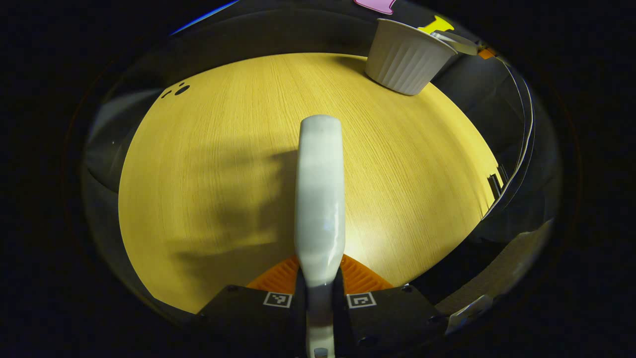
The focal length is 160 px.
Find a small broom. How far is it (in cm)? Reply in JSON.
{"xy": [320, 194], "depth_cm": 9.3}
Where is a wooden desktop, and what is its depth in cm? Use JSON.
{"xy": [208, 164], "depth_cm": 16.9}
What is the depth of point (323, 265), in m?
0.082
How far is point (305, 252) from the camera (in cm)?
8.5
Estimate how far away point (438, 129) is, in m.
0.252
